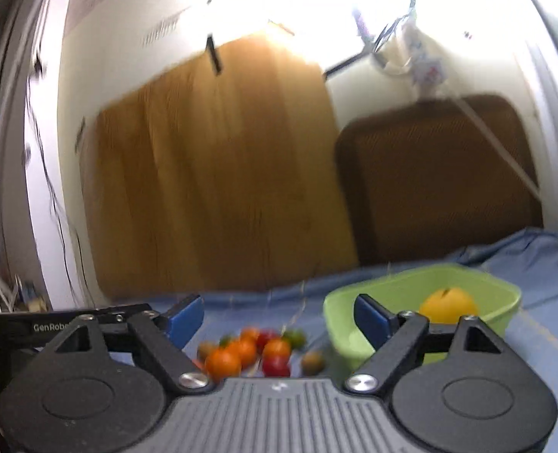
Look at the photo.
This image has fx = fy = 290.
- checking depth order, the point at [142, 191] or the green tub at [487, 292] nearer the camera? Tell me briefly.
- Looks like the green tub at [487, 292].
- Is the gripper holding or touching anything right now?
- Nothing that I can see
- How far into the scene is the point at [70, 303], counting from the camera (inches)? Answer in a sentence.
- It's 27.0 inches away.
- Using depth, how far is the green tub at [487, 292] from the point at [280, 360] (inches)? Tell me briefly.
- Roughly 8.3 inches.
- Report the depth value at the point at [318, 190]. Measure in inches. Tell me briefly.
- About 19.1 inches from the camera.
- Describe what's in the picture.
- A wrist camera view past two dark gripper fingers shows a pile of small round red, orange and green items on a blue cloth, next to a light green container with an orange item in it, with two brown boards standing behind.
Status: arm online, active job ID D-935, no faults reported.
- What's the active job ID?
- The active job ID is D-935.
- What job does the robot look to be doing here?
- It looks like it's moving the small round items into a container.
